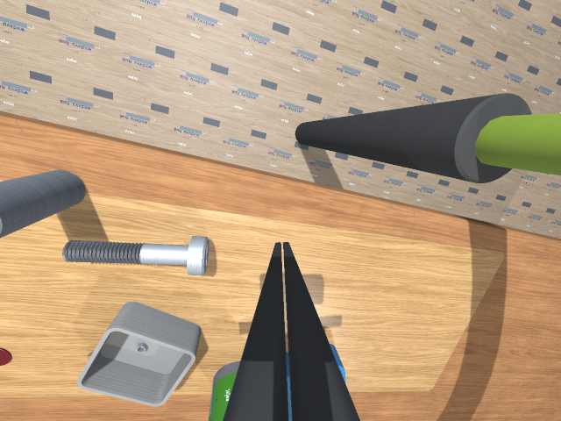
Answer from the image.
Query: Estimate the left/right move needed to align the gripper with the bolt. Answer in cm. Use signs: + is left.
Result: 12.6
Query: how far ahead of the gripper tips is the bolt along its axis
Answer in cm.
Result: 6.3
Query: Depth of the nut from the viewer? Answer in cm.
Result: 26.8
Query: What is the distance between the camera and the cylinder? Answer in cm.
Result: 16.4
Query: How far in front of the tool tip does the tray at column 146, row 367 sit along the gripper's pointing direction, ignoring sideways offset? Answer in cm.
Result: 1.2
